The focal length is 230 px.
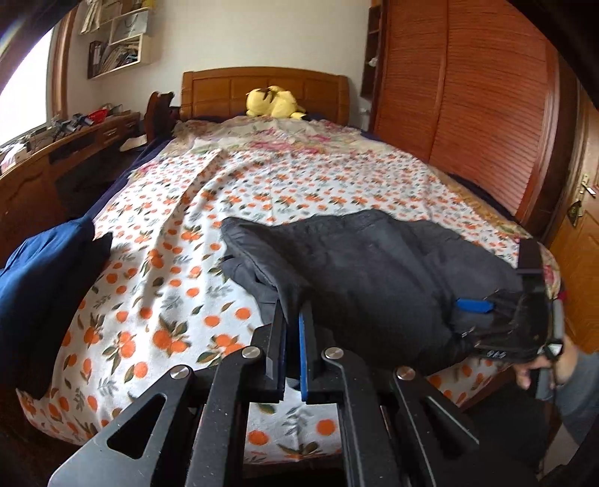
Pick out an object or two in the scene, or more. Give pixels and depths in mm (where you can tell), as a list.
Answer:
- orange-print bedspread [262,187]: 620 mm
- folded blue cloth [41,270]
- yellow plush toy [273,101]: 1445 mm
- black garment [374,270]

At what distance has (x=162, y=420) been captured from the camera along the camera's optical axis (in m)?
0.041

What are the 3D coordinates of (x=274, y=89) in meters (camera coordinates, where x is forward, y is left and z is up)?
(1.391, 0.143, 1.189)

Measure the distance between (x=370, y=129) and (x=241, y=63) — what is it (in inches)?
48.20

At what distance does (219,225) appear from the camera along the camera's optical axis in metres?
0.448

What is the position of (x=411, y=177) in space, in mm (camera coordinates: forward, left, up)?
(794, -467, 292)

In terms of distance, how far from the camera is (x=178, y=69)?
1.301 metres

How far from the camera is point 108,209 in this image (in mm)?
482

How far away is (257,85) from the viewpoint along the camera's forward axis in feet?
4.940

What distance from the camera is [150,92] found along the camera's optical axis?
1350 mm

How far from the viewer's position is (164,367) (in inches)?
7.56

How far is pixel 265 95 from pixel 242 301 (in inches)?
64.50

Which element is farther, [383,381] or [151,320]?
[151,320]

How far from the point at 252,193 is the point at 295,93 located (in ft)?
5.068

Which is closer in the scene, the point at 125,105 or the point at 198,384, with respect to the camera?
the point at 198,384

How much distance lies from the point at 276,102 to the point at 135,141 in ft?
3.467

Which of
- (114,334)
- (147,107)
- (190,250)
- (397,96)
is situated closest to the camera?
(114,334)

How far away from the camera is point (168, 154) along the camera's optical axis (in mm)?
904
